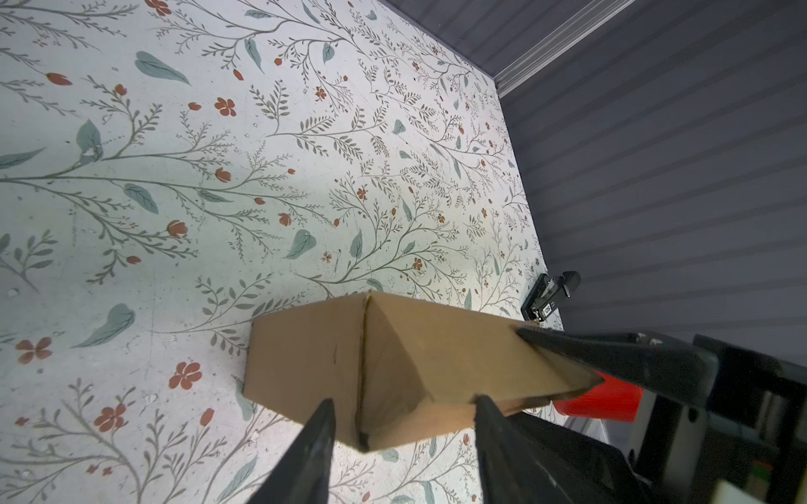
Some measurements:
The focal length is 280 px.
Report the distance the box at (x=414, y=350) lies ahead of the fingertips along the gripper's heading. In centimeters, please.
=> 0.8 centimeters.
